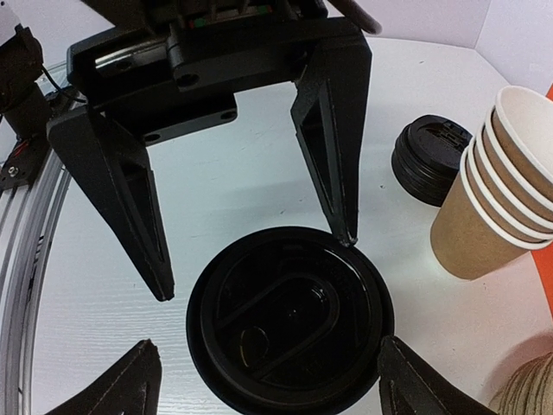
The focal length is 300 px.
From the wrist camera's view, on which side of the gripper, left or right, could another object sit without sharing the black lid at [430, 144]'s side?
Left
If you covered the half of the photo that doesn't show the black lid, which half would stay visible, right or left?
Right
